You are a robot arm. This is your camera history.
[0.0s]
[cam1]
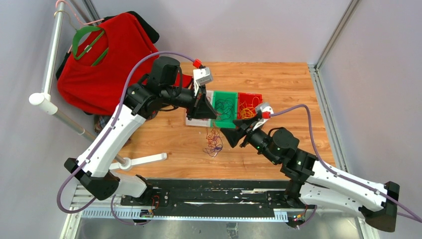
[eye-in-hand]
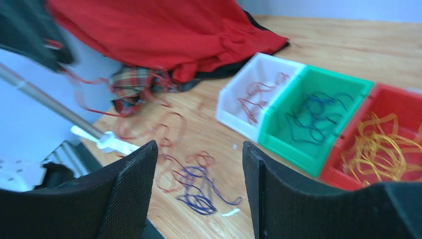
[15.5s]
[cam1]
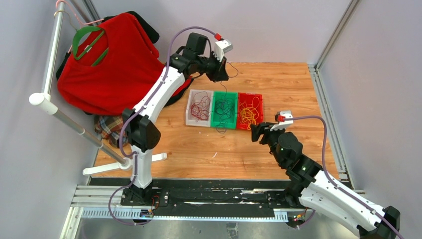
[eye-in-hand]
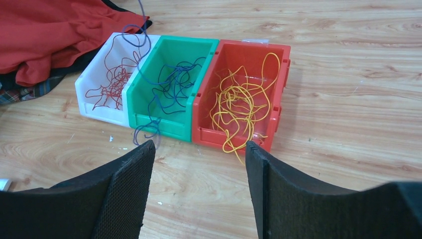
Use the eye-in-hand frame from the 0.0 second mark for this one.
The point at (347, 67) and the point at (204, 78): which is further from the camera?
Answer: The point at (204, 78)
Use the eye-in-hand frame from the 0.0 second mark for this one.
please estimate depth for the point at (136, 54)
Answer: About 23.3 inches
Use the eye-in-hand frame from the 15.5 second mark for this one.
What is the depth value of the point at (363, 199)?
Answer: About 1.6 inches
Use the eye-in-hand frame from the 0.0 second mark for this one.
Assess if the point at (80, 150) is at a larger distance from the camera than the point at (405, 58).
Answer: Yes
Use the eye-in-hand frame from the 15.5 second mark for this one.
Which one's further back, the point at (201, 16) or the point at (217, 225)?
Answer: The point at (201, 16)
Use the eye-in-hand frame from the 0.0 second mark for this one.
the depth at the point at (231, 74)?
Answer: About 23.7 inches
